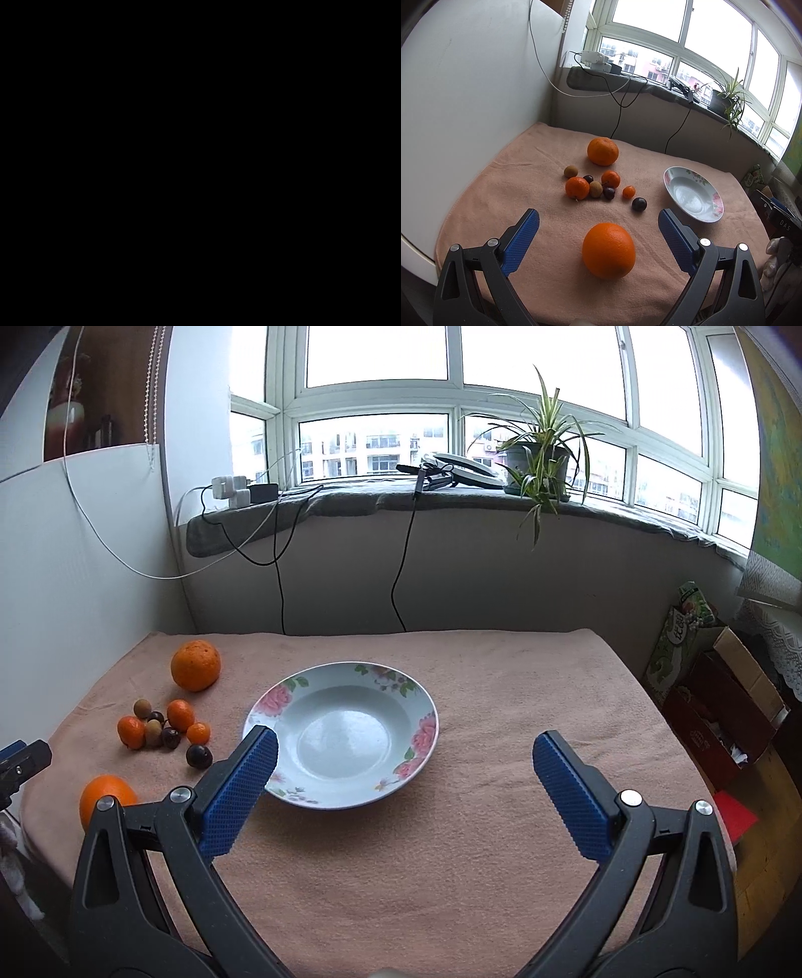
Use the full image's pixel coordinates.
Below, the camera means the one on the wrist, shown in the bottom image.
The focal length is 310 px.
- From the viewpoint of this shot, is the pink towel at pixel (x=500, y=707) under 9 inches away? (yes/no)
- No
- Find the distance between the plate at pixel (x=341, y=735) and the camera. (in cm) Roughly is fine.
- 28 centimetres
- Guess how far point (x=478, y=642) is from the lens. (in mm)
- 422 millimetres
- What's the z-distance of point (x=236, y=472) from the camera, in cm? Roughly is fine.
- 80 centimetres
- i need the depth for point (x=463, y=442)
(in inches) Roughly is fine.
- 41 inches
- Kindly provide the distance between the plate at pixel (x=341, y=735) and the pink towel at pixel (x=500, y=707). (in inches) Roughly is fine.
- 7 inches
